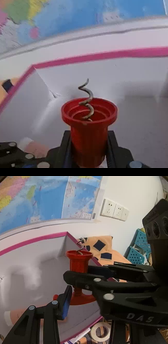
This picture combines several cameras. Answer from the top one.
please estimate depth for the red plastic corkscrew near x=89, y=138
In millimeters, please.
Approximately 94 mm.
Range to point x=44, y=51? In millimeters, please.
Approximately 369 mm.
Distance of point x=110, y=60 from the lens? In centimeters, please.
Approximately 25.7 cm.
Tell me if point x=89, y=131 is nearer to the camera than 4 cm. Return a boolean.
False
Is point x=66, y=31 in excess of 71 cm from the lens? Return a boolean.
False
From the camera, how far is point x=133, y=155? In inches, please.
Approximately 8.3 in.
